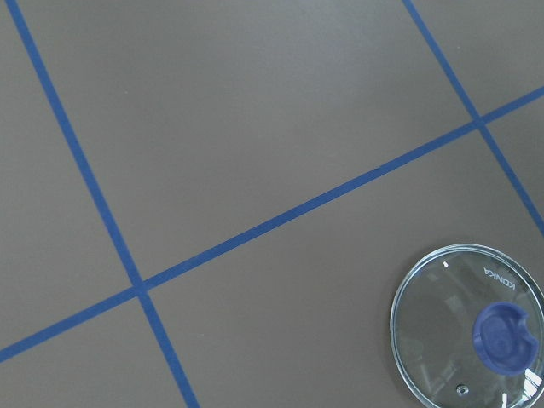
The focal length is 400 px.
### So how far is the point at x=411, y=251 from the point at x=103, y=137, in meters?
They're about 0.340 m apart.

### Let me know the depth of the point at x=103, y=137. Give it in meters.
Looks like 0.404 m.

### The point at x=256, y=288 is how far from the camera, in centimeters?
Estimated at 39.2 cm.

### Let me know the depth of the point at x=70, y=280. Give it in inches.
Somewhere near 14.7 in.

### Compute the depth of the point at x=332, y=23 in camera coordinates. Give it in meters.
That's 0.458 m.

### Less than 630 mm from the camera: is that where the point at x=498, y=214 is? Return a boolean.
true

